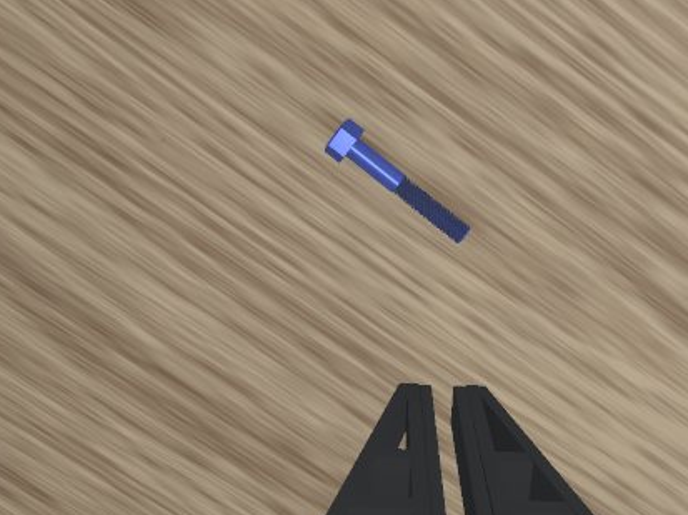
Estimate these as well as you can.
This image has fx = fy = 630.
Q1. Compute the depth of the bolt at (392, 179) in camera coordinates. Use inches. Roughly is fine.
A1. 9 in.

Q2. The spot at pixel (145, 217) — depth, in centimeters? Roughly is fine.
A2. Its depth is about 24 cm.

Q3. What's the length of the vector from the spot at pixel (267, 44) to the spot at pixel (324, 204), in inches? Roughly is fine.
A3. I get 2 in.

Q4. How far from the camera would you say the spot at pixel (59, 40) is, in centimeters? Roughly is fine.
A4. Estimated at 23 cm.

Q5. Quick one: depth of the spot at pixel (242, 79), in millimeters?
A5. It's about 223 mm away.

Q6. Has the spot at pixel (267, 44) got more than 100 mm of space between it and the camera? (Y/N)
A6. Y

